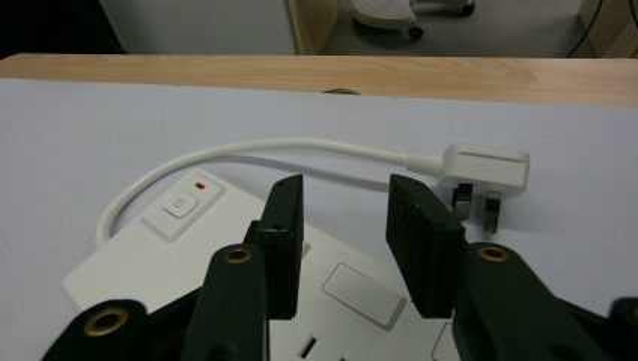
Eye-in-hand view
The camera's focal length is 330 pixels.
Question: The surface at 66,205 is how far from the camera? A rough figure will do.
Answer: 22 cm

Question: The surface at 464,152 is how far from the camera? A rough figure will do.
Answer: 15 cm

Question: The surface at 608,217 is how far from the camera? A rough figure will do.
Answer: 15 cm

Question: The surface at 197,271 is how far from the camera? A rough figure will do.
Answer: 14 cm

Question: The surface at 528,199 is how far from the camera? A rough figure will do.
Answer: 17 cm

Question: The surface at 378,211 is how far from the camera? A rough figure will do.
Answer: 18 cm

